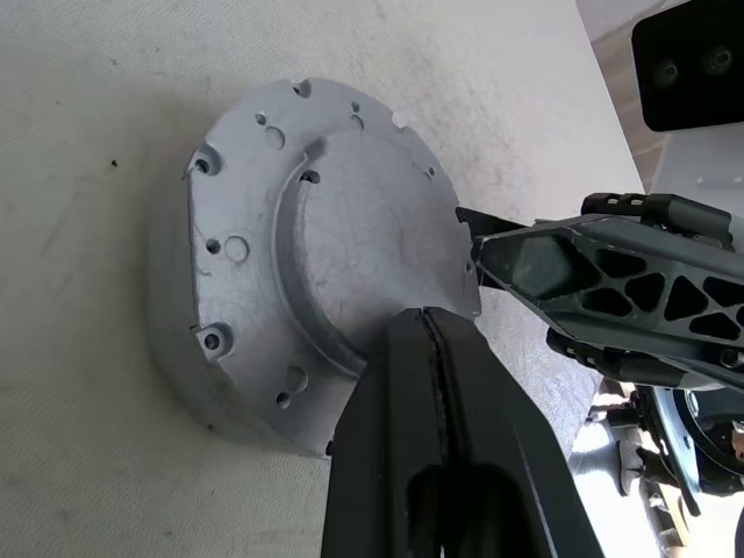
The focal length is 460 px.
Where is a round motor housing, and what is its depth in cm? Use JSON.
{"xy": [291, 269], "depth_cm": 9.5}
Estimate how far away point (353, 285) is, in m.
0.102
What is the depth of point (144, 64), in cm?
12.0
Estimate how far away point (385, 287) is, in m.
0.109
